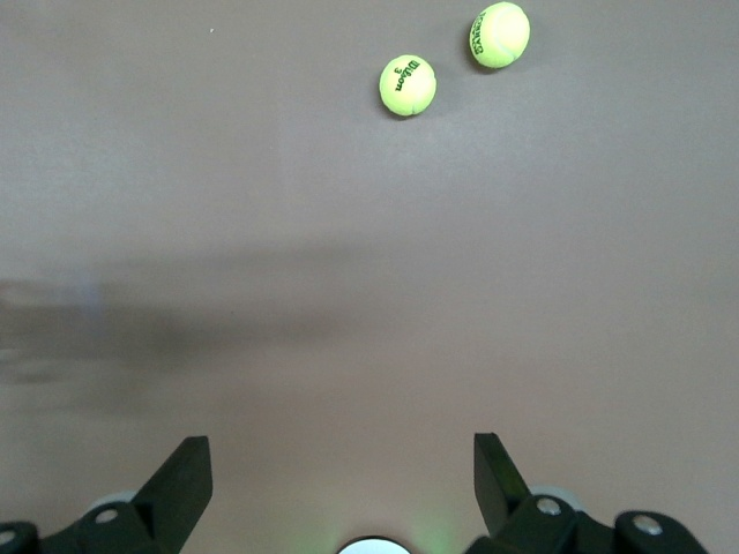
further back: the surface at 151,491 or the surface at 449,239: surface at 449,239
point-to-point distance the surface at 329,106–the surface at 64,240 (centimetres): 42
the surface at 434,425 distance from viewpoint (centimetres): 68
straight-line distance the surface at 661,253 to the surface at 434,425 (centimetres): 40
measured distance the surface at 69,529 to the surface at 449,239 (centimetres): 55
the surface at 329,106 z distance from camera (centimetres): 58
